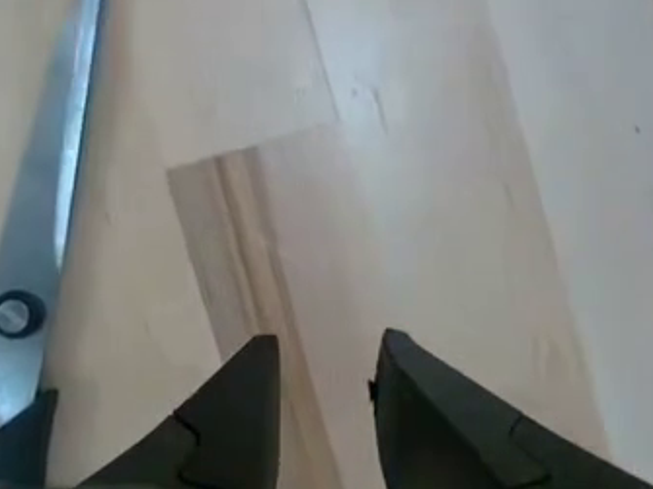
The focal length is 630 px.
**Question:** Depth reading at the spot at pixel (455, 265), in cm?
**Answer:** 16.1 cm from the camera.

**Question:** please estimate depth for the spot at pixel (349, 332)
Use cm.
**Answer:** Around 15.6 cm.

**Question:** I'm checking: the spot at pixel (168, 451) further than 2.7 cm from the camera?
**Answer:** yes

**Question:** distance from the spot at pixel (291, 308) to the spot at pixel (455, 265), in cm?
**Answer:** Estimated: 4.2 cm.

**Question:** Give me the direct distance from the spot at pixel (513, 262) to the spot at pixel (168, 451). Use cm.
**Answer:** My estimate is 12.0 cm.

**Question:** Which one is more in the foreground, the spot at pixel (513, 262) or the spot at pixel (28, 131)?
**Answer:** Closer: the spot at pixel (28, 131)

